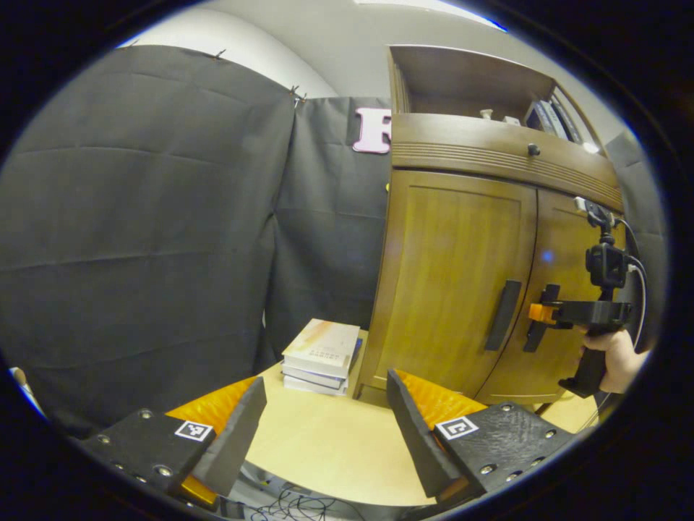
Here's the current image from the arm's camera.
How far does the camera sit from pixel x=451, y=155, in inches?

about 12.9 inches

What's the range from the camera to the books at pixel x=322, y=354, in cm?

about 54.6 centimetres

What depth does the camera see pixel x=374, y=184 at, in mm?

about 1038 millimetres

